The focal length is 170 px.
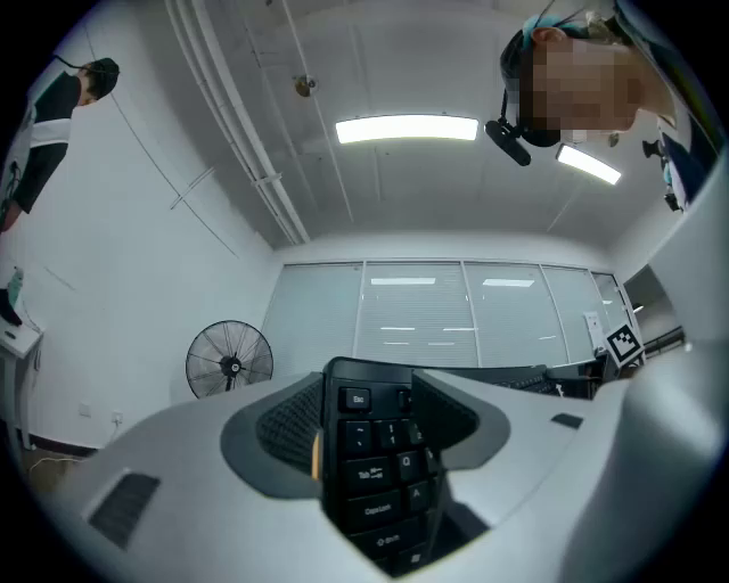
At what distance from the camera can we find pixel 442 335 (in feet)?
3.211

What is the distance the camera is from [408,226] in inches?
57.39

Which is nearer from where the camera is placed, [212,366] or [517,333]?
[212,366]

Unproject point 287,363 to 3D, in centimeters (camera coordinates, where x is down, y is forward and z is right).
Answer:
(54.5, 117.8, -59.6)

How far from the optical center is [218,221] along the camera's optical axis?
994 millimetres

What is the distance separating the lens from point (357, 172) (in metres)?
1.488

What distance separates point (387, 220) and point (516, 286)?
3.941 feet

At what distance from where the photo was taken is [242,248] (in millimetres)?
1240

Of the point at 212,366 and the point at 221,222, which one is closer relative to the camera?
the point at 212,366

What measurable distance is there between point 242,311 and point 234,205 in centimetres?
88.7

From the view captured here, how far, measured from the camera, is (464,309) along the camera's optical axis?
3.372 feet

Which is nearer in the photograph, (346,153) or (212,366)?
(212,366)

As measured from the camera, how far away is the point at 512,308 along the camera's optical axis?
967mm

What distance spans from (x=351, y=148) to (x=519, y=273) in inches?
70.27

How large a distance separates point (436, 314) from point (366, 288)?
50.8 cm

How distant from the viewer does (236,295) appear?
3.838 feet

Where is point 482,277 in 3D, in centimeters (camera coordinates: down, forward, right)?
(-10.5, 109.9, 83.1)

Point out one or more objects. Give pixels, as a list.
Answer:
- keyboard (382, 467)
